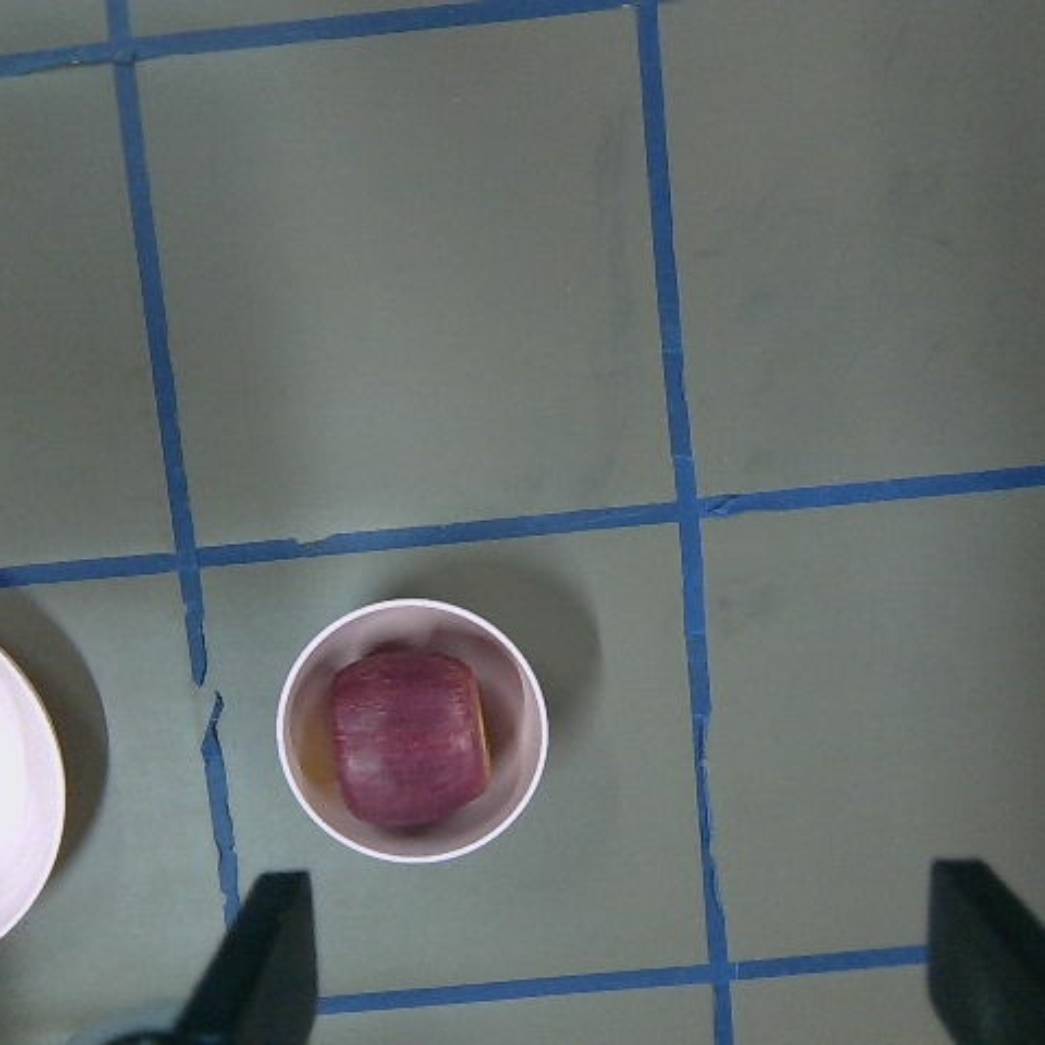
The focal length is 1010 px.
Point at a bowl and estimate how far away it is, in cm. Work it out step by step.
Pixel: (432, 625)
Opposite edges: (277, 731), (547, 731)
Apparent span = 547 - 277 = 270 px
Real span ≈ 11.9 cm
Distance = focal length · real span / apparent span = 1010 · 11.9 / 270 = 44.5 cm
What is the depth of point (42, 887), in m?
0.48
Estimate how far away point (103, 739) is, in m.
0.50
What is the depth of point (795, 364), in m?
0.48
